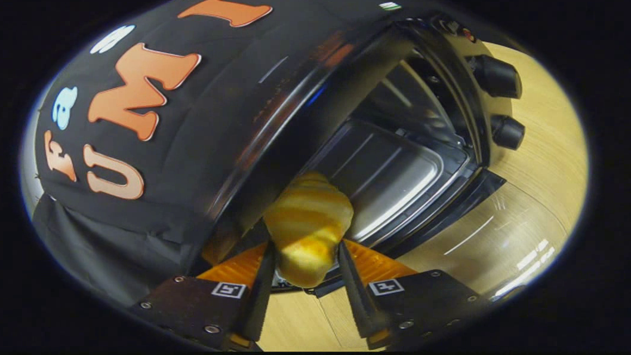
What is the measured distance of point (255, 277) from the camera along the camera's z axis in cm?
8.3

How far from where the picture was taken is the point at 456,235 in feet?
0.55

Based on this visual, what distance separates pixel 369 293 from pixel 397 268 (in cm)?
2.9

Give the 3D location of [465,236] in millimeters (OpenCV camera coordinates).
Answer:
(167, 74, 159)

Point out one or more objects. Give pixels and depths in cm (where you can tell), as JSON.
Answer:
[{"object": "toaster oven", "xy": [412, 134]}, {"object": "pale wooden table", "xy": [544, 134]}, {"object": "metal baking tray", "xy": [394, 174], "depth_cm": 19.8}, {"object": "croissant", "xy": [308, 225]}]

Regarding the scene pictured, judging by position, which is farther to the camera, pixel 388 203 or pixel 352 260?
pixel 388 203

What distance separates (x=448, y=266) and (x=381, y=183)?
0.459ft

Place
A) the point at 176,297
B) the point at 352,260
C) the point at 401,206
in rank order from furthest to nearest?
the point at 401,206 > the point at 352,260 > the point at 176,297

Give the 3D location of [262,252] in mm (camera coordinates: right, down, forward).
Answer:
(-34, 57, 118)

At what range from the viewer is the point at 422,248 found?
19.6 cm

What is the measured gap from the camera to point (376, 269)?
0.291 ft

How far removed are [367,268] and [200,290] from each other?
0.269 ft

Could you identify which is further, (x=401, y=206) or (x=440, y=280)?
(x=401, y=206)

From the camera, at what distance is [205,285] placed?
6.2 cm

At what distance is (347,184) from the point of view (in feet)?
0.83

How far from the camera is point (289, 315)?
0.27 m

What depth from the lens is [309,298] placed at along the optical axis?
0.895 feet

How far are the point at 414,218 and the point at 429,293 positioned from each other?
0.15 metres
